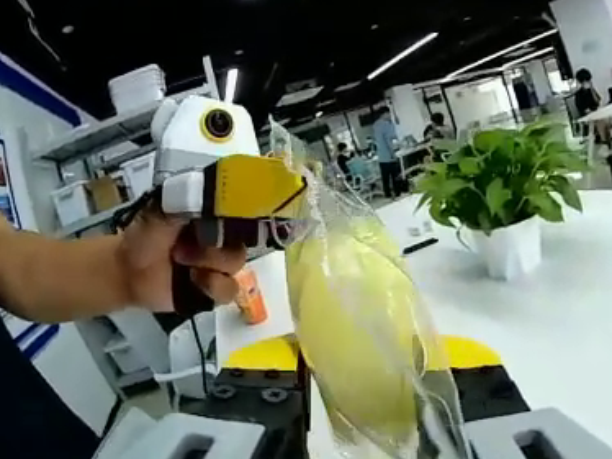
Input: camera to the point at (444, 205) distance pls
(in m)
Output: 0.687 m.
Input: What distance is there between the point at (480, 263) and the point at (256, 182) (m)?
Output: 0.774 m.
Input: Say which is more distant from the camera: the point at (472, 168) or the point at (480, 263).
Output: The point at (480, 263).
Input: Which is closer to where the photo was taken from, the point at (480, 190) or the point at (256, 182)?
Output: The point at (256, 182).
